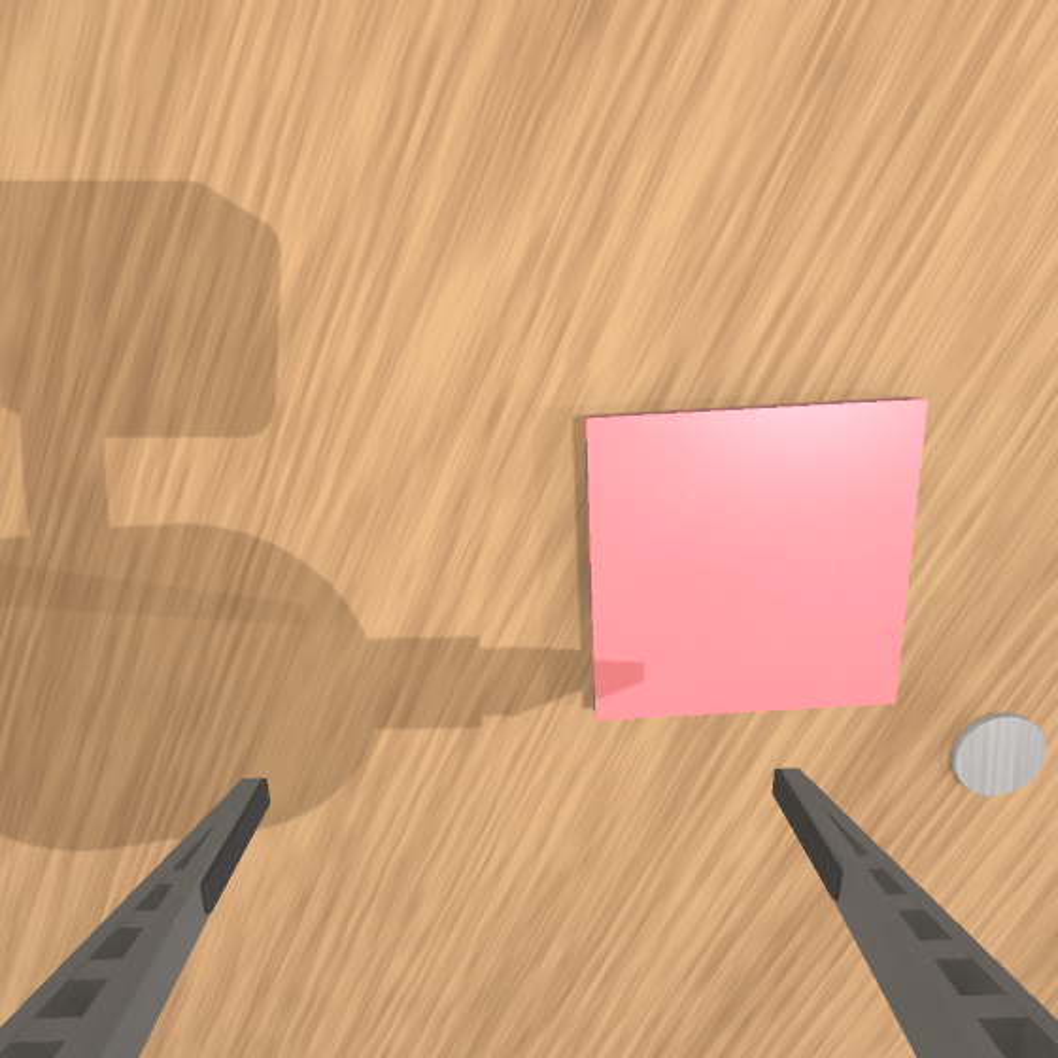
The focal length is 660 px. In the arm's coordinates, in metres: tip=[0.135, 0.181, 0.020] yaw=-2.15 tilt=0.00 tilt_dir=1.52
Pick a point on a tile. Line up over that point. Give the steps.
Tile: at (750, 556)
Where the gripper would land: (521, 654)
Error right in the picture ≈ 0.052 m
Error up in the picture ≈ 0.027 m
Picture right, in the arm's axes = (cos(yaw), sin(yaw)) = (cos(-2.15), sin(-2.15)) = (-0.547, -0.837)
Picture up, in the arm's axes = (-sin(yaw), cos(yaw)) = (0.837, -0.547)
Move = error right × picture right + error up × picture up = 0.052 × (-0.547, -0.837) + 0.027 × (0.837, -0.547) = (-0.006, -0.058) m
Goal = tip + move = (0.135, 0.181) + (-0.006, -0.058) = (0.129, 0.123) m
Length of the move = √((-0.006)² + (-0.058)²) = 0.058 m
Lined up before the move (within 0.02 m)? 0.058 ≥ 0.02, so no
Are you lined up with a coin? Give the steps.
Coin: at (998, 754)
Where the gripper would land: (521, 654)
Error right in the picture ≈ 0.120 m
Error up in the picture ≈ -0.029 m
Picture right, in the arm's axes = (cos(yaw), sin(yaw)) = (cos(-2.15), sin(-2.15)) = (-0.547, -0.837)
Picture up, in the arm's axes = (-sin(yaw), cos(yaw)) = (0.837, -0.547)
Move = error right × picture right + error up × picture up = 0.120 × (-0.547, -0.837) + (-0.029) × (0.837, -0.547) = (-0.090, -0.085) m
Goal = tip + move = (0.135, 0.181) + (-0.090, -0.085) = (0.045, 0.096) m
Length of the move = √((-0.090)² + (-0.085)²) = 0.124 m
Lined up (within 0.02 m)? 0.124 ≥ 0.02, so no
